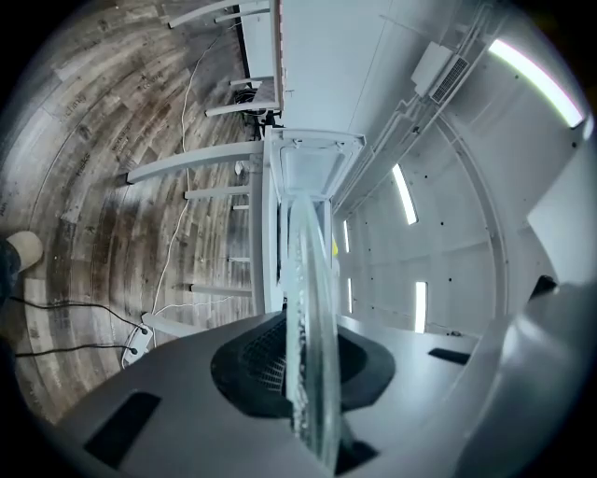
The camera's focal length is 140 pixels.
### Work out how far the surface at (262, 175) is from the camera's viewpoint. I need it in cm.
That's 42.8 cm.

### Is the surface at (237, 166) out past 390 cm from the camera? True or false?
false

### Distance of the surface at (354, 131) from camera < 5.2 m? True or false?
true

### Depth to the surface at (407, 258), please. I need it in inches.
104.3 in or so.

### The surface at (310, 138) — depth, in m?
Depth: 0.292 m.

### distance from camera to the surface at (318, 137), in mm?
I'd estimate 291 mm.

